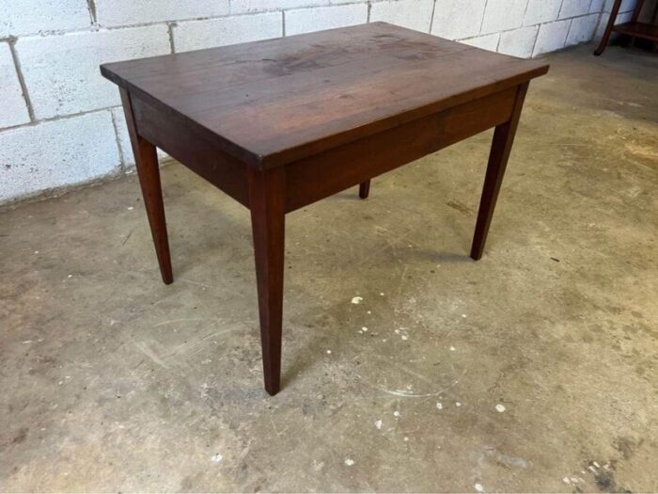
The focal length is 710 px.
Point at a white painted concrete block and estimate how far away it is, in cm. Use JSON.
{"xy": [78, 66], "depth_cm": 197.9}
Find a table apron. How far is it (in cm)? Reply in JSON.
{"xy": [391, 149], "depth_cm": 136.5}
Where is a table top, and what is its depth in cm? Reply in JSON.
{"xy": [315, 87], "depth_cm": 139.7}
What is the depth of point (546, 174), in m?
2.400
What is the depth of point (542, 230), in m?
2.050
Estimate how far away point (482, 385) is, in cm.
149.5
